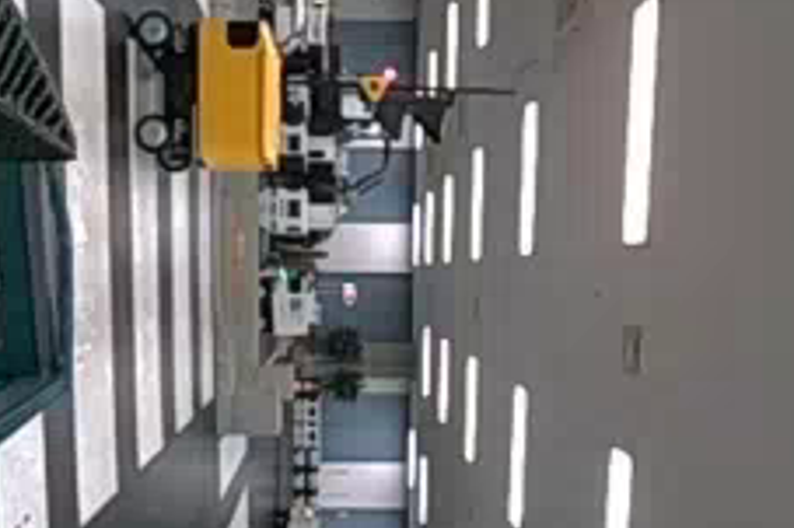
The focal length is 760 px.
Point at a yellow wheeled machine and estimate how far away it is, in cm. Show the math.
Location: (215, 57)
Edge pixels: (208, 19), (208, 166)
Apparent size = 166 − 19 = 147 px
Real size ≈ 73.4 cm
Distance from the camera = focal length × real size / apparent size = 760 × 73.4 / 147 = 379.5 cm
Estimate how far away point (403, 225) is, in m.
12.885
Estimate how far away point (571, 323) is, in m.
5.233
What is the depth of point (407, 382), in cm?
1311.2
